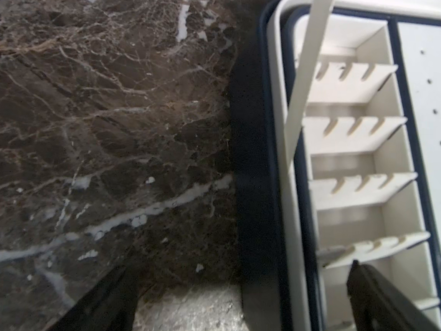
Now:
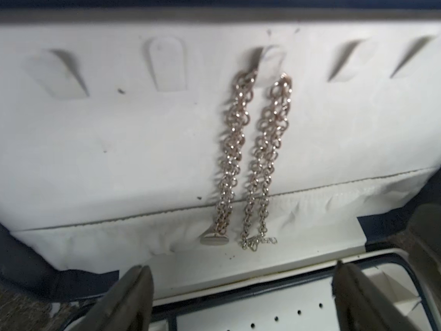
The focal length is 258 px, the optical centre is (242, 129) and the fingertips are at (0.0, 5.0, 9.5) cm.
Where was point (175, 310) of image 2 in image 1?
[394, 17]
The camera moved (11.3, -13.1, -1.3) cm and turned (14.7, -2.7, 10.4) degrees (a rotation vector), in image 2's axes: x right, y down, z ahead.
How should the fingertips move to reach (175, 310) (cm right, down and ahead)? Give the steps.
In image 1: (394, 17)
Lens distortion: small
Corrected for the turn = (394, 17) rotated by (-14.7, 2.7, -10.4) degrees = (381, 63)
Disparity in y = 63 - 310 = -247 px
Pixels from centre = 63 - 129 = -66 px
Depth = (focal length × move down - pixels from centre × move ahead) / disparity = (258 × (-13.1) - (-66) × (-1.3)) / (-247) = (-3379.8 - 85.8) / (-247) = -3465.6 / (-247) = 14.0 cm
Right of the camera ≈ -3.6 cm
Down from the camera ≈ 9.2 cm
Offset = (right, down, depth) - fingertips = (-3.6, 9.2, 14.0) - (0.0, 5.0, 9.5) = (-3.6, 4.2, 4.5) cm
Between the fingers? no
